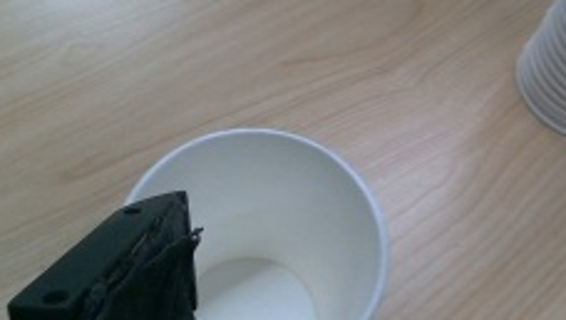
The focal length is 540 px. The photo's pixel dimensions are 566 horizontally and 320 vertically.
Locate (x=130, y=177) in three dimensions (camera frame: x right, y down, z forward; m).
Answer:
(-0.064, 0.008, 0.241)

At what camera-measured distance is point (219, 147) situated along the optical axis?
0.527 ft

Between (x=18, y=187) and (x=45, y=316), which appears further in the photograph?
(x=18, y=187)

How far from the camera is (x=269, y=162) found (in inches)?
6.58

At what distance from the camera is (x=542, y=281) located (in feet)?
0.744

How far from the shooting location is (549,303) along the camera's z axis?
221 millimetres

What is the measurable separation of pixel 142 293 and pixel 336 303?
11.7 cm

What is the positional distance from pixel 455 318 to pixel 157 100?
16.7cm

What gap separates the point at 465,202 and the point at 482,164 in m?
0.025

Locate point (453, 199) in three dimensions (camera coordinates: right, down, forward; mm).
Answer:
(80, 19, 246)

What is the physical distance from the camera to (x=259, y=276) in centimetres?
21.9

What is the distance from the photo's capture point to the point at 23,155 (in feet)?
0.796

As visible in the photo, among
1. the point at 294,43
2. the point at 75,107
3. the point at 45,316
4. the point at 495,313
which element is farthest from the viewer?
the point at 294,43

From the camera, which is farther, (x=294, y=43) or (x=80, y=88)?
(x=294, y=43)

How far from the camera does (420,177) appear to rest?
0.826ft

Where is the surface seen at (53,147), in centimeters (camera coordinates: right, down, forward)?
(-9.6, -0.4, 24.6)

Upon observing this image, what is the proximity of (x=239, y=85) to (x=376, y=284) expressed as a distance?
0.156m

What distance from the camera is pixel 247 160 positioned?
0.166m

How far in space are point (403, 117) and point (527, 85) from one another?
0.072 m

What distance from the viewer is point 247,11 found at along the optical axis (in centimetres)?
29.9

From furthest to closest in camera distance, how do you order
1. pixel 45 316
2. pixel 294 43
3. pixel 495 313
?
1. pixel 294 43
2. pixel 495 313
3. pixel 45 316

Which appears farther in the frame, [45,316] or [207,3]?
[207,3]

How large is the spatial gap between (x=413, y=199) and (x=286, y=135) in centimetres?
10.6
